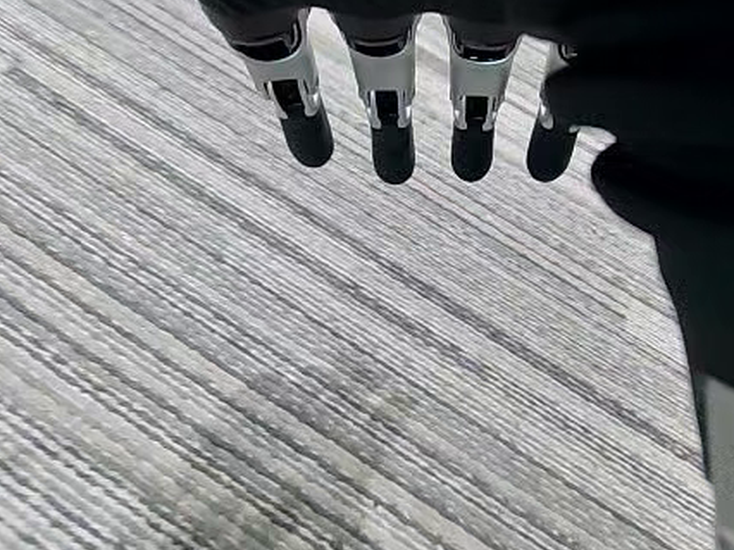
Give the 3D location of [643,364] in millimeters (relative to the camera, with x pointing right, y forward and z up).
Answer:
(192, 357, -62)

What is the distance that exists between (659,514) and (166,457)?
26.0 cm

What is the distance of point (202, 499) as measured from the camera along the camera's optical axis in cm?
24.0

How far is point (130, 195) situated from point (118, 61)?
5.33 inches

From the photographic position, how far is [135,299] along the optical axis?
295mm

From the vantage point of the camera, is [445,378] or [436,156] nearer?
[445,378]

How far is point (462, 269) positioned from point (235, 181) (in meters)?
0.164

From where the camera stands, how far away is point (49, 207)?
319mm

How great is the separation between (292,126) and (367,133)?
0.291 m

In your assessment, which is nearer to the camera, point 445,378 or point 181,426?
point 181,426

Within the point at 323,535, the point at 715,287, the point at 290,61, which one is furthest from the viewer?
the point at 323,535

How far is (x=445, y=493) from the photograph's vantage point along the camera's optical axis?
0.875 feet

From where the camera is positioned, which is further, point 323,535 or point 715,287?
point 323,535

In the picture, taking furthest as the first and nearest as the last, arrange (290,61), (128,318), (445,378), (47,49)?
(47,49), (445,378), (128,318), (290,61)

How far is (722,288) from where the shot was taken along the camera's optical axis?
0.185ft

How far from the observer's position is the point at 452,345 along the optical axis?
32.9cm

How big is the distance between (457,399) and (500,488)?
0.174 feet

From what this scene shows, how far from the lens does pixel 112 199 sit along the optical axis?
33.5cm

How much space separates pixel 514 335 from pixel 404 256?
0.091 meters

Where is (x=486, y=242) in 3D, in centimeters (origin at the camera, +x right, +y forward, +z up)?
(9.1, 39.9, 2.5)

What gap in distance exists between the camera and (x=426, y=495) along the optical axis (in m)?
0.264

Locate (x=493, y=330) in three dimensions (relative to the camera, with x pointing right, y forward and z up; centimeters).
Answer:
(8.3, 34.5, -3.6)

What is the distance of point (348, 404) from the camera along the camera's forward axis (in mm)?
286
